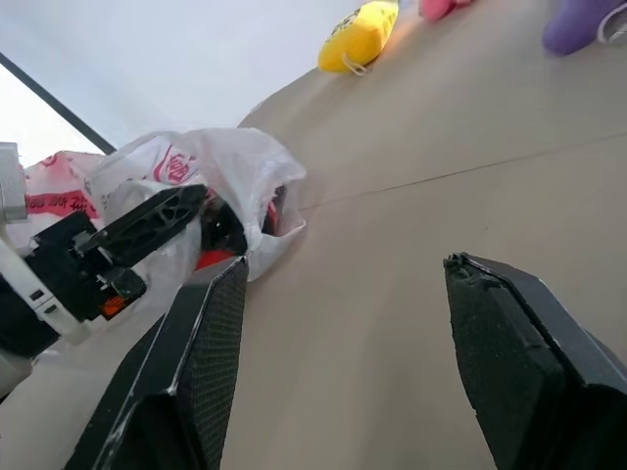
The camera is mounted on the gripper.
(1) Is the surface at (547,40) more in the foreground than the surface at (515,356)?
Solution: No.
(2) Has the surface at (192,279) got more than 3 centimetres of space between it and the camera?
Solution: Yes.
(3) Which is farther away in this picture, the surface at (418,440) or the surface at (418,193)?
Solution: The surface at (418,193).
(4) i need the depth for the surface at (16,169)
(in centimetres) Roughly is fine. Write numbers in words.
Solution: Nineteen centimetres.
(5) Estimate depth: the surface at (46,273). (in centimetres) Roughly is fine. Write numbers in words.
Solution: Nineteen centimetres.
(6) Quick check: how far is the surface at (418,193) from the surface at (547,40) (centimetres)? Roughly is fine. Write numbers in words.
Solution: Twelve centimetres.
